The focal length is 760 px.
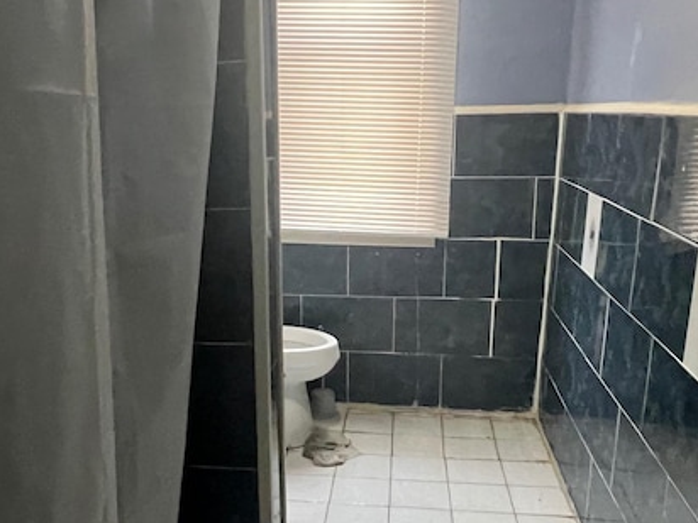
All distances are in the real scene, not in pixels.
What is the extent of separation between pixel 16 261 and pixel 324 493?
2.03m

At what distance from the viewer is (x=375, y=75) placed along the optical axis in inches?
111

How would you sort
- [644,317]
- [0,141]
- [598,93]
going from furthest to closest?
[598,93] → [644,317] → [0,141]

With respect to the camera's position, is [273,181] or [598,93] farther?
[598,93]

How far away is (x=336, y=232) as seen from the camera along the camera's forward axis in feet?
9.59

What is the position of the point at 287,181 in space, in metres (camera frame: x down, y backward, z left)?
(-0.31, -2.95, 0.24)

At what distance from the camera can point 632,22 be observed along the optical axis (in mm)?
2007

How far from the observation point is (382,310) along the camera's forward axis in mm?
2975

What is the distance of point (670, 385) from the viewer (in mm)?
1609

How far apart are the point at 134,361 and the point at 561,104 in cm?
220

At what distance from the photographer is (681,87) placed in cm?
162

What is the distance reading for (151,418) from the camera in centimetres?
95

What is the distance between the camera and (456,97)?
280 centimetres

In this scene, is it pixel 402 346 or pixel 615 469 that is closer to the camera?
pixel 615 469

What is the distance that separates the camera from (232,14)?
106cm

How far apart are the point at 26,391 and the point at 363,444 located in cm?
229

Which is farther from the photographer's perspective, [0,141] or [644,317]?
[644,317]

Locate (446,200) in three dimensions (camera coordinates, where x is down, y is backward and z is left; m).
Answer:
(-0.23, -2.87, -0.36)

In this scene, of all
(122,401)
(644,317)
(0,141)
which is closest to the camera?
(0,141)

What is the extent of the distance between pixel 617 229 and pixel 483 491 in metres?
0.98

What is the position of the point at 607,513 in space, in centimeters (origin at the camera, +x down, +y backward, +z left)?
(67, -204, -68)

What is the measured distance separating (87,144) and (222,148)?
0.47 meters

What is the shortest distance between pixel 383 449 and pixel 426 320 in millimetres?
530
